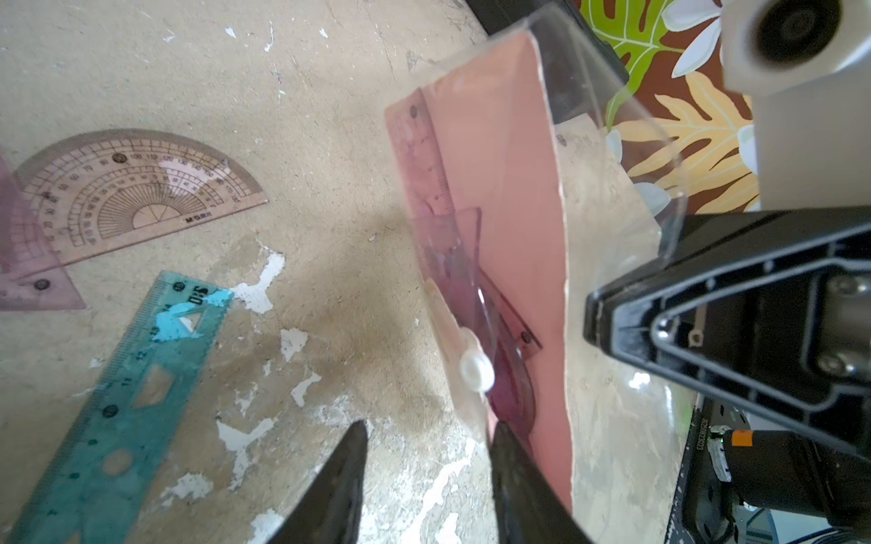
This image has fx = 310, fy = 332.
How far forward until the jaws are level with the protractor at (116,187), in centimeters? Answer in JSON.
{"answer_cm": 8.0}
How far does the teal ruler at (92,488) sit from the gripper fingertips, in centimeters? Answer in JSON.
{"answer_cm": 12.5}
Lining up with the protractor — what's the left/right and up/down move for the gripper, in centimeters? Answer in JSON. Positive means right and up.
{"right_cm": -14.8, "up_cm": 5.5}
